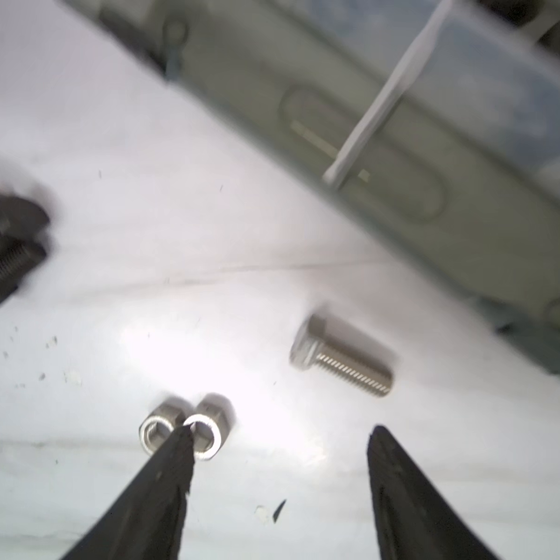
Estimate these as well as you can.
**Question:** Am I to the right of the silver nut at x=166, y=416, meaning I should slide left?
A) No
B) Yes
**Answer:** B

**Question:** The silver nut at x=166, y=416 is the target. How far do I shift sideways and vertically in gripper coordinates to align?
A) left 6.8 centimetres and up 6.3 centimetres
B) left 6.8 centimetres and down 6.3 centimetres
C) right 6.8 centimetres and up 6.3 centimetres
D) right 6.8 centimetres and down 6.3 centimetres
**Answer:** B

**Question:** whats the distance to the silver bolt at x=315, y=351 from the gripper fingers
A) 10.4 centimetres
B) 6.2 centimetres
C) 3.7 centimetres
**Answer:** B

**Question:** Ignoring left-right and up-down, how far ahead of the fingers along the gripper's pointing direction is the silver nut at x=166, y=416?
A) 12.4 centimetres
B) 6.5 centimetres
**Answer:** B

